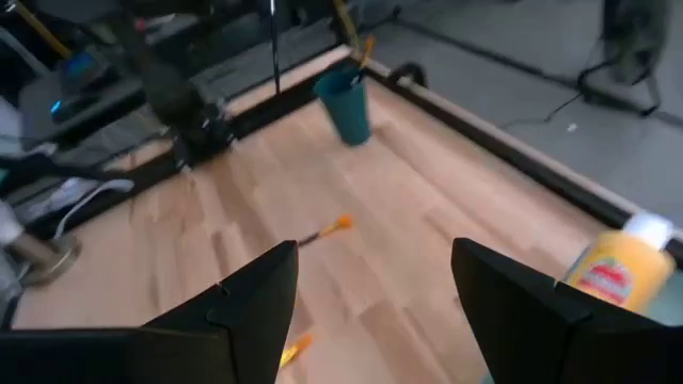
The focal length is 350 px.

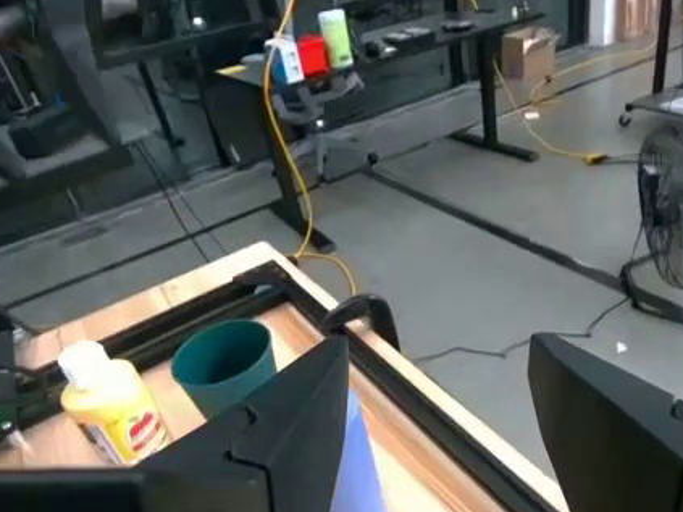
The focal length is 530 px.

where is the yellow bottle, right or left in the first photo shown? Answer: right
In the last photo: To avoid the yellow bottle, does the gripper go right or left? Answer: right
